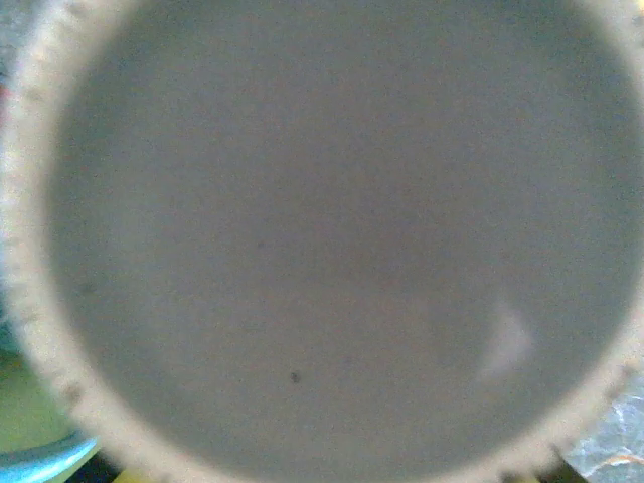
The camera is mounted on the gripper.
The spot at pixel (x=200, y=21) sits 8.0 centimetres from the camera.
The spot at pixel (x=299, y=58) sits 7.9 centimetres from the camera.
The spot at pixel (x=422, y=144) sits 8.3 centimetres from the camera.
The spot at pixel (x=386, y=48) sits 8.0 centimetres from the camera.
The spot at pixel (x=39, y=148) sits 8.6 centimetres from the camera.
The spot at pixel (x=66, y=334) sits 8.6 centimetres from the camera.
